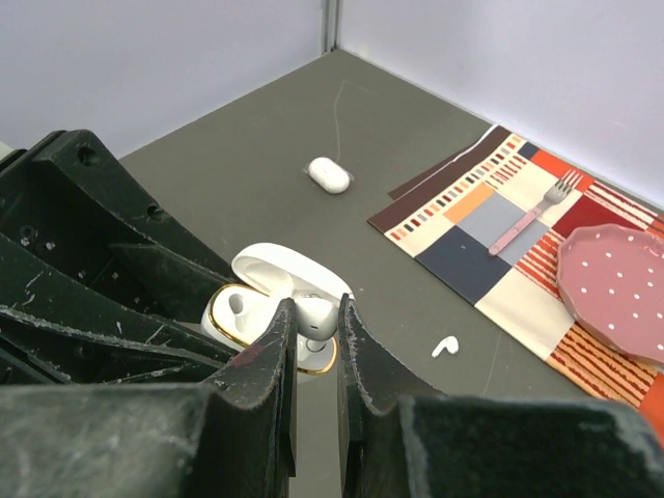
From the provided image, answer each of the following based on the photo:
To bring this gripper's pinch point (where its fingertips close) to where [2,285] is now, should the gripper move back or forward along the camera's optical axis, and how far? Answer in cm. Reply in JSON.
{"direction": "back", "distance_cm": 2.6}

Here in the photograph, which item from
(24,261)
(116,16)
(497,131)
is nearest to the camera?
(24,261)

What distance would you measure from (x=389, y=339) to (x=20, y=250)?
370 millimetres

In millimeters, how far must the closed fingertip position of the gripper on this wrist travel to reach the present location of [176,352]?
54

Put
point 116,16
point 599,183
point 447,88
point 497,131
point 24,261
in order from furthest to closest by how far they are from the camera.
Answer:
1. point 447,88
2. point 497,131
3. point 599,183
4. point 116,16
5. point 24,261

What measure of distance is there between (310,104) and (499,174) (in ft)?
1.11

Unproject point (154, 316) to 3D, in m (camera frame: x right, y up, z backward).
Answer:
(-0.064, -0.023, -0.146)

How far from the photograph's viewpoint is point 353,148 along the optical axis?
64.1 centimetres

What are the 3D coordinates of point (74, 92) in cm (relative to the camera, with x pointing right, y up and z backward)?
(-35.3, 21.9, -55.1)

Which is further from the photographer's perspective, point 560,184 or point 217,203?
point 560,184

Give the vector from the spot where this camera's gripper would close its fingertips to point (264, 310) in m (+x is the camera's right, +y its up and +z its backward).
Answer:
(-0.022, -0.002, -0.006)

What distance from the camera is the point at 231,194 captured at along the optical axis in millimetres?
567

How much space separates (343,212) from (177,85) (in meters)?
0.36

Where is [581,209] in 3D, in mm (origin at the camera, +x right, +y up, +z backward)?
(359, 62, -579)

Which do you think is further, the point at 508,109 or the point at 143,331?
the point at 508,109

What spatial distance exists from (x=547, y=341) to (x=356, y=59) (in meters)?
0.64

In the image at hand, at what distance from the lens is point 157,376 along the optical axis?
155 mm

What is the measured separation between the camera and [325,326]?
11.4cm

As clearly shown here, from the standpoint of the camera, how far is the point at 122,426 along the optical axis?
1.27 inches

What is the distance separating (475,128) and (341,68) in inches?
11.23

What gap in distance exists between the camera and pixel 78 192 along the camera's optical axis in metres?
0.15

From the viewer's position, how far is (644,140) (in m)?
0.59

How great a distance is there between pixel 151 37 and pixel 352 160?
1.123 ft

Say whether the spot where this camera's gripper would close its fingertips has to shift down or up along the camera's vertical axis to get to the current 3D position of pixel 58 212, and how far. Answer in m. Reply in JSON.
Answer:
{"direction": "up", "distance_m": 0.035}

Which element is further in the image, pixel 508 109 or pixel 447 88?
pixel 447 88

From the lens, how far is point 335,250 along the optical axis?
1.694ft

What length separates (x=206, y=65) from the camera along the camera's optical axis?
681 mm
